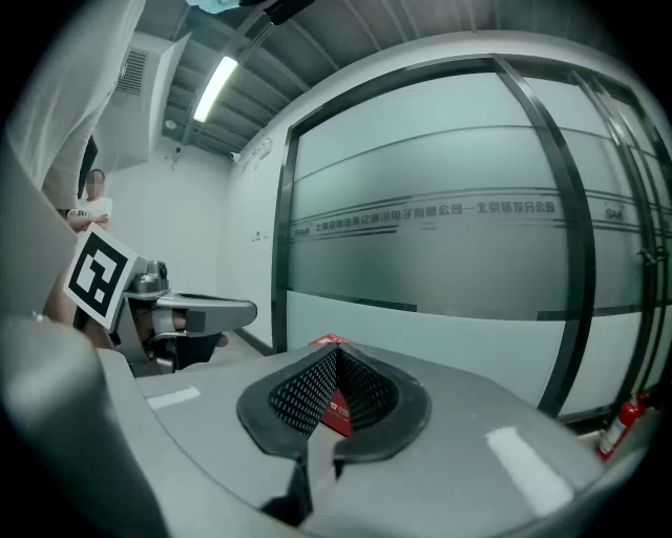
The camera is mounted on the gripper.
Work out whether pixel 237,151 or pixel 420,127 is the more distant one.

Pixel 237,151.

What is the depth value of pixel 452,241?

68.5 cm.

I'm wondering how far pixel 233,226 is from pixel 237,151.

170.5 cm.

Checking: how far is pixel 419,136 from my camera right now?

74.6 cm.

What is the true 3D distance from pixel 390,197 to pixel 420,127?

52.4 cm.

How far does pixel 390,197 lie from the point of view of this shot?

87.1 cm.

From the camera, how far is pixel 233,226?

215.6 cm.

Depth of pixel 376,331 from the viewer?

89.6 cm.

